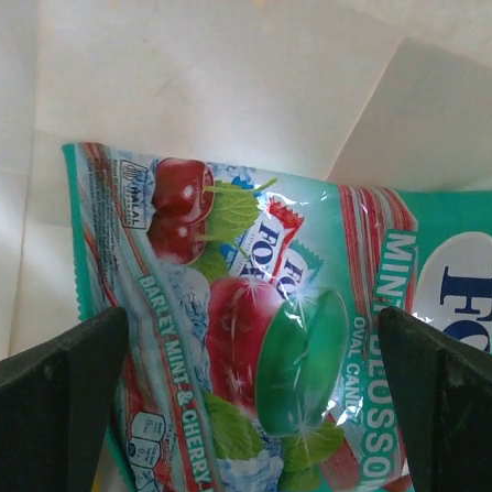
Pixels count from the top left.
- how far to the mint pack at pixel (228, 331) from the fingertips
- 0.017 metres
